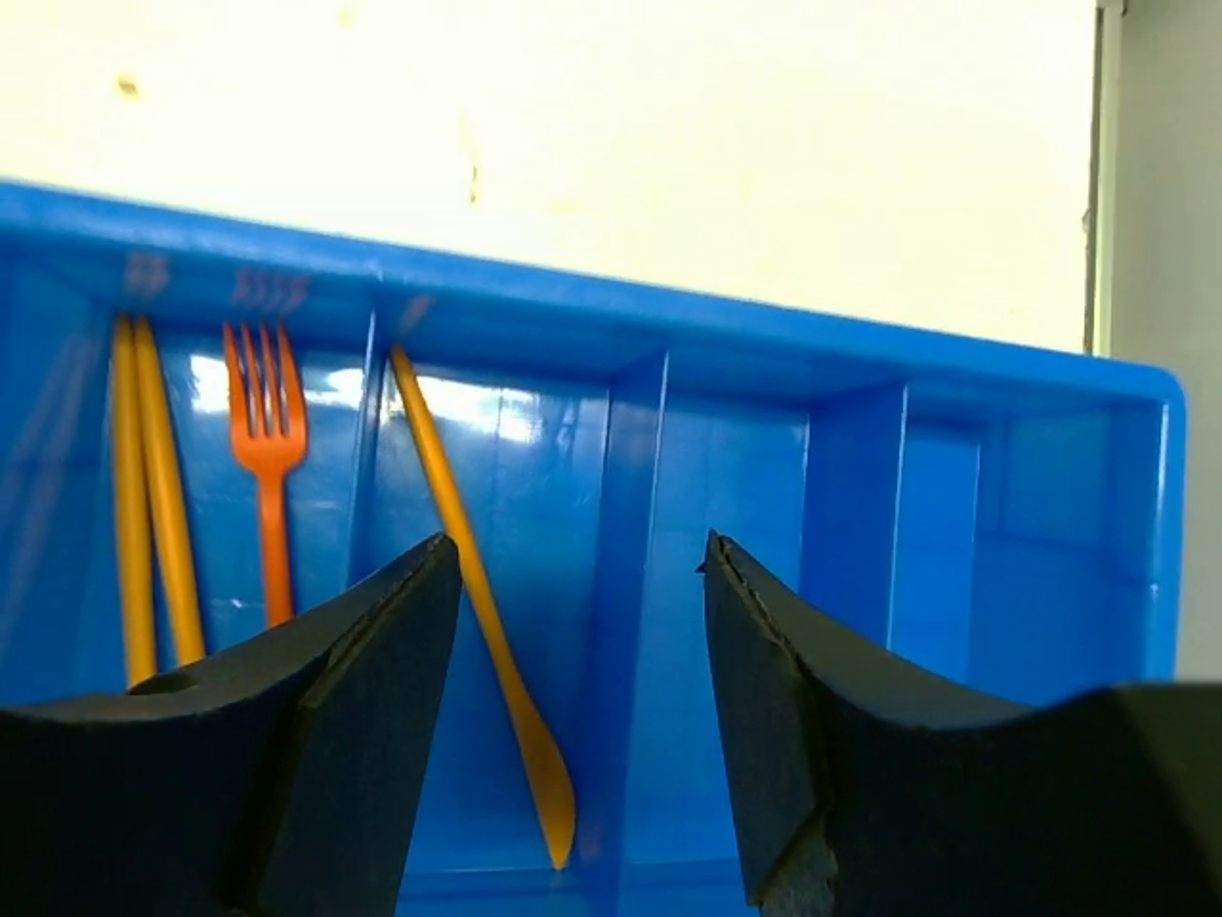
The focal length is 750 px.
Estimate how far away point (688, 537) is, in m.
0.28
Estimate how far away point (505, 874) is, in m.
0.26
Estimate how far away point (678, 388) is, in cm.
27.7
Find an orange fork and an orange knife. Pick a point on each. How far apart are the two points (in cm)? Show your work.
Orange fork: at (270, 440), depth ≈ 23.7 cm
Orange knife: at (480, 612), depth ≈ 25.6 cm
Gap in the image plane ≈ 8.6 cm
Depth gap = 25.6 - 23.7 = 1.9 cm
Distance = √(gap in the image plane² + depth gap²) = √(8.6² + 1.9²) = 8.8 cm
